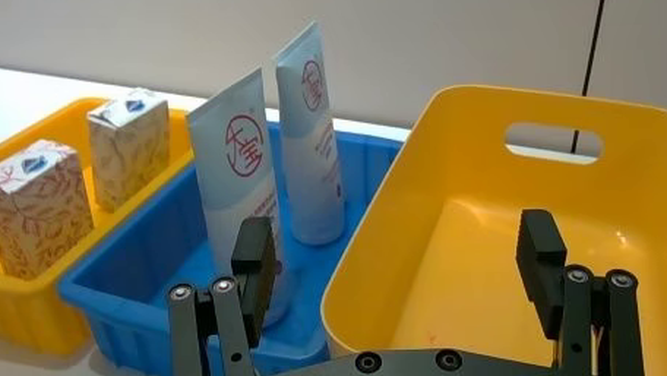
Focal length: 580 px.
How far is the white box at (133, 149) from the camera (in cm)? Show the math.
True size ≈ 6.7 cm
Opposite edges: (92, 153), (169, 146)
Size in the image = √((169 - 92)² + (153 - 146)²) = 77 px
Depth = focal length × true size / size in the image = 580 × 6.7 / 77 = 50.5 cm
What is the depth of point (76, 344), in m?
0.397
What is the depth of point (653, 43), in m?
0.557
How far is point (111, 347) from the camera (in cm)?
36.9
